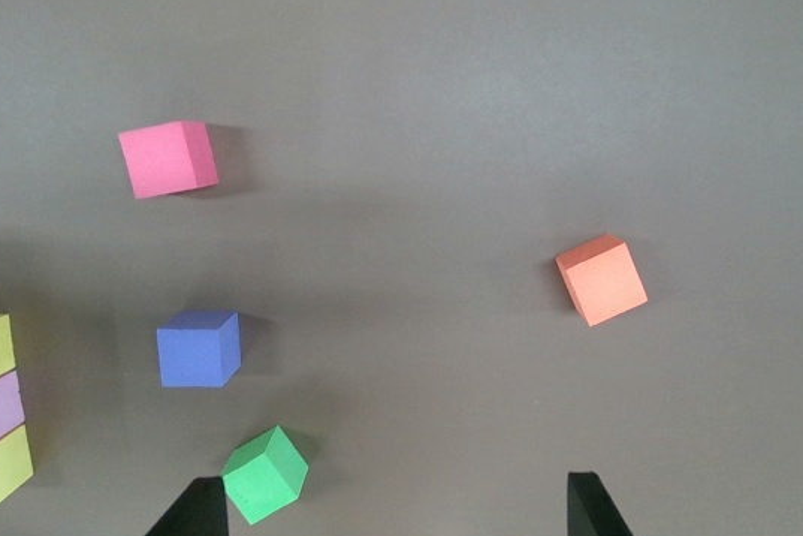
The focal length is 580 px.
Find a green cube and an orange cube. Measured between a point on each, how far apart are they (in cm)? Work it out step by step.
Green cube: at (263, 473), depth ≈ 57.9 cm
Orange cube: at (600, 271), depth ≈ 53.8 cm
Gap in the image plane ≈ 38.3 cm
Depth gap = 57.9 − 53.8 = 4.1 cm
Straight-line distance = √(gap in the image plane² + depth gap²) = √(38.3² + 4.1²) = 38.5 cm
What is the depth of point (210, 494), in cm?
14.2
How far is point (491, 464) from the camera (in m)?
0.648
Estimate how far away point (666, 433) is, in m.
0.641
